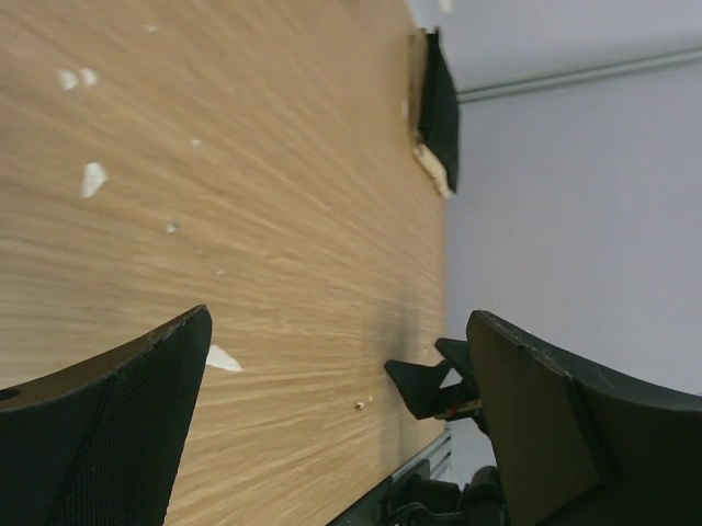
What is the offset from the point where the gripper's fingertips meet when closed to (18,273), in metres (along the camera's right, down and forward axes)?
(-0.120, -0.015, 0.008)

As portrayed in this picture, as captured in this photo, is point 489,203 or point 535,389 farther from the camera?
point 489,203

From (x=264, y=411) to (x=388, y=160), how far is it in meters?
0.377

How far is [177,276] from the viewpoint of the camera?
228mm

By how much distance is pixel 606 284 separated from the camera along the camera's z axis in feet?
2.618

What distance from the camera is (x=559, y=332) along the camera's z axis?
81.2cm

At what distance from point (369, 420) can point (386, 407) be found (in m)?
0.059

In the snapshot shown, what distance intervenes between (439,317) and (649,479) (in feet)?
2.483

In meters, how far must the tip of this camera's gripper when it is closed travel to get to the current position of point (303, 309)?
0.203

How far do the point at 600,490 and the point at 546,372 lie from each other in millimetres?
25

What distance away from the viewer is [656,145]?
813mm

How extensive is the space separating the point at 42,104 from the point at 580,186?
2.948 ft

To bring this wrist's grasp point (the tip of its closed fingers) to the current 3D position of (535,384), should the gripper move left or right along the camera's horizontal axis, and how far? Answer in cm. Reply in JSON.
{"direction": "right", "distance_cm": 4.6}

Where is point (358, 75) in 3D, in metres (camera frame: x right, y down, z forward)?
(0.007, -0.212, 0.478)

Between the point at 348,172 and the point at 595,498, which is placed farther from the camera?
the point at 348,172

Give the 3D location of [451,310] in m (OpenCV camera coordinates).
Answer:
(0.205, 0.093, 0.890)

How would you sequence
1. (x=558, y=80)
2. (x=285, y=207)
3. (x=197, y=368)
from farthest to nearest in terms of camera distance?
(x=558, y=80)
(x=285, y=207)
(x=197, y=368)

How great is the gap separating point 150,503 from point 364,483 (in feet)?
1.292

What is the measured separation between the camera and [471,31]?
0.797 meters

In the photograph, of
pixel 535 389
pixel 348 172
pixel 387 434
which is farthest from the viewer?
pixel 387 434

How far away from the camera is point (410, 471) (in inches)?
23.27

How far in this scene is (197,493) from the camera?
0.235 m

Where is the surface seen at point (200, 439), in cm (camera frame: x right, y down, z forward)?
(-8.5, 9.7, 23.8)

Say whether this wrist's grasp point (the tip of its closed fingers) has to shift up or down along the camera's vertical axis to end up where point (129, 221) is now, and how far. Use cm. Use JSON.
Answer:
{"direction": "up", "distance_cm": 3.9}

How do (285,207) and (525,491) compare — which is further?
(285,207)

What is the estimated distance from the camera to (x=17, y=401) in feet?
0.236

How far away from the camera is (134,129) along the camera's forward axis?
0.207 metres
